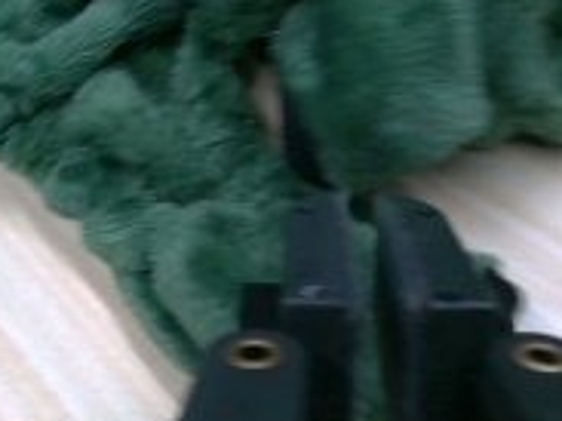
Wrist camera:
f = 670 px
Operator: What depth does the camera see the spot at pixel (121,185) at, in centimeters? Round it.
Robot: 17 centimetres
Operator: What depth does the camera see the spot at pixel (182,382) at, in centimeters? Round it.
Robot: 16 centimetres
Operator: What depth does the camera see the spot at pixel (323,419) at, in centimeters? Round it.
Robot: 7 centimetres
